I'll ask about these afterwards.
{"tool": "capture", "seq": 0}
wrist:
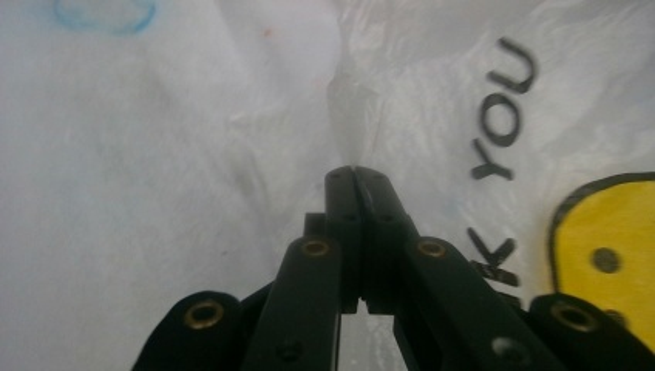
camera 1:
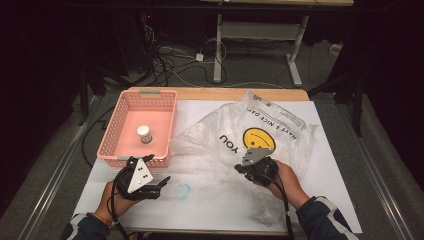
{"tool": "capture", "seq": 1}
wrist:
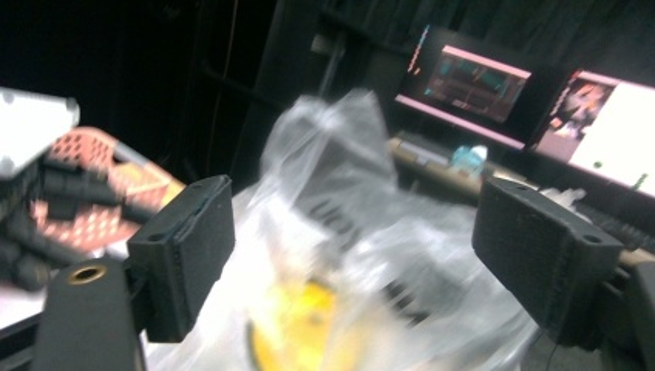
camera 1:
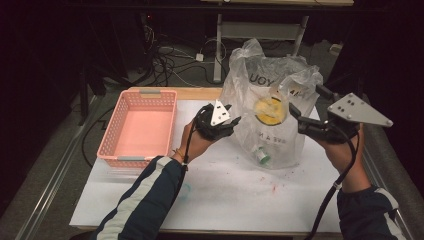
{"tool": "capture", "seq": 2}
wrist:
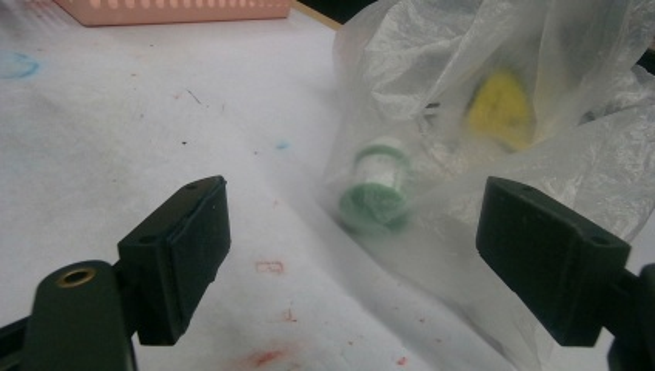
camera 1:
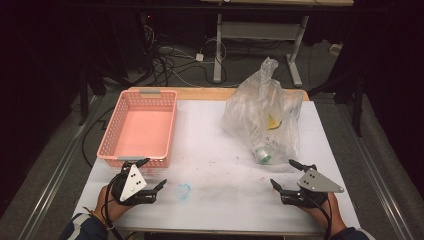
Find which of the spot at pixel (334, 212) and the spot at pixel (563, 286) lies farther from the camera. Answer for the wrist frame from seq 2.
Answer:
The spot at pixel (334, 212) sits farther back.
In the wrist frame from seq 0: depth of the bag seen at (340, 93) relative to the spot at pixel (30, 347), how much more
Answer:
It's 0.069 metres farther away.
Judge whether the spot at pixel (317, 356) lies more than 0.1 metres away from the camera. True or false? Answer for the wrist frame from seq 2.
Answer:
true
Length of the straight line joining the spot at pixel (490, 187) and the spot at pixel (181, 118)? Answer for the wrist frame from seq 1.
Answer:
approx 1.608 metres
